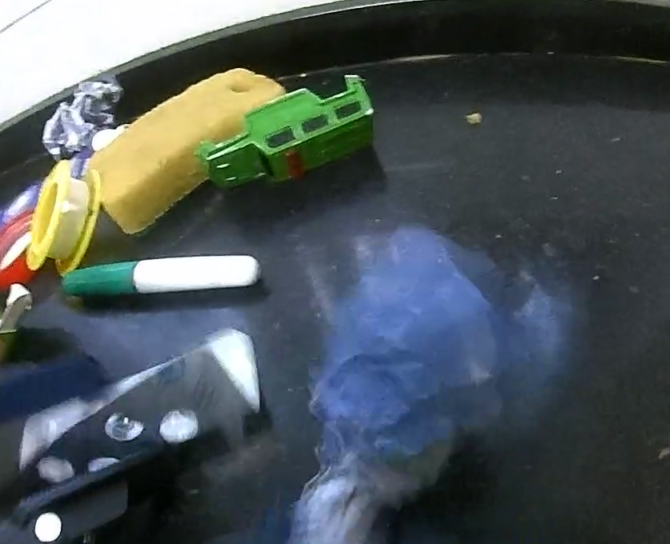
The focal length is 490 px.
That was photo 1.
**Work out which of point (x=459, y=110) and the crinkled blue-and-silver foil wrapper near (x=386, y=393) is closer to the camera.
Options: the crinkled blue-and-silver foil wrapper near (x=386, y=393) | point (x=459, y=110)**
the crinkled blue-and-silver foil wrapper near (x=386, y=393)

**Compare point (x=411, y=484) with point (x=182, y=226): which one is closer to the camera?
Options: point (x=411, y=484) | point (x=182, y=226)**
point (x=411, y=484)

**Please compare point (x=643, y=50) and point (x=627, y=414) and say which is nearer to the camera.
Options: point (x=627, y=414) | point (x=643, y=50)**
point (x=627, y=414)

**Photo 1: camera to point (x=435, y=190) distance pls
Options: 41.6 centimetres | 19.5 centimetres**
19.5 centimetres

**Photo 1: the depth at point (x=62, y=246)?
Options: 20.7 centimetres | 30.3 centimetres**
20.7 centimetres

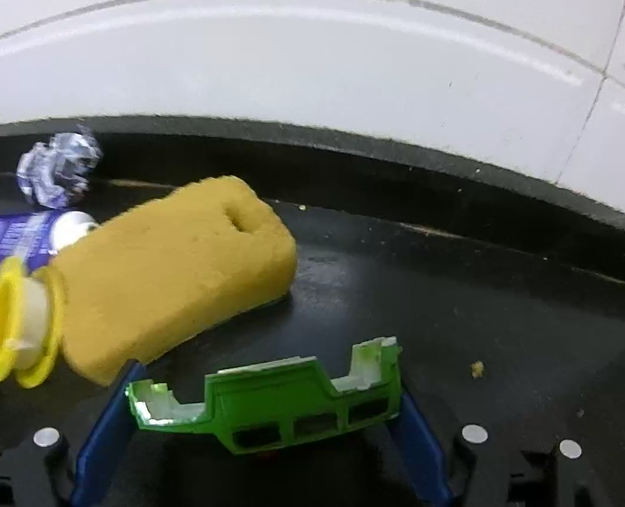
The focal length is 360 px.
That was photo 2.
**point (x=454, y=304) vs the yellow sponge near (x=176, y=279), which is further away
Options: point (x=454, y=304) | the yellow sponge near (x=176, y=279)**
point (x=454, y=304)

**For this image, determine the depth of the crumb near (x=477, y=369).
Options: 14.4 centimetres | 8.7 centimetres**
14.4 centimetres

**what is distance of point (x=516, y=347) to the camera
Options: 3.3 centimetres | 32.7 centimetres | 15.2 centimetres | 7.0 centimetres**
15.2 centimetres

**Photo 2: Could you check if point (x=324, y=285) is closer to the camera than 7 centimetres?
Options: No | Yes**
No

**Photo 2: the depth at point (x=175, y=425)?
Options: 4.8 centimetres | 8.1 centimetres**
8.1 centimetres

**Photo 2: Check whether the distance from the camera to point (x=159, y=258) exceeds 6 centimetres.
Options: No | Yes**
Yes

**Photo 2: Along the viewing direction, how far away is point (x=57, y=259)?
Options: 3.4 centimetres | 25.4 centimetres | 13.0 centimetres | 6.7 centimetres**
13.0 centimetres

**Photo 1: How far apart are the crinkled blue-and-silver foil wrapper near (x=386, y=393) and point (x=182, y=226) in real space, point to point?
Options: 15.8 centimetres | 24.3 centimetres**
15.8 centimetres

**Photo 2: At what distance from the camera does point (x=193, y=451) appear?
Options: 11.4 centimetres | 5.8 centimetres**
11.4 centimetres

